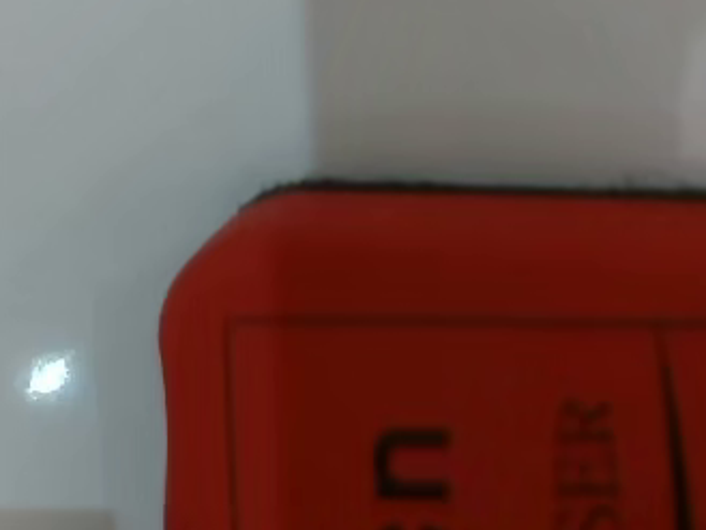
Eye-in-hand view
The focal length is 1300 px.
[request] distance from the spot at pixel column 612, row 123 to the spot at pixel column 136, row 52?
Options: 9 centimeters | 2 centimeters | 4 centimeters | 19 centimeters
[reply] 4 centimeters
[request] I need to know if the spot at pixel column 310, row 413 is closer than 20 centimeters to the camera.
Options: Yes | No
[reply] Yes
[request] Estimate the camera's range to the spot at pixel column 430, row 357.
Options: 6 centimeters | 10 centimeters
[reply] 10 centimeters
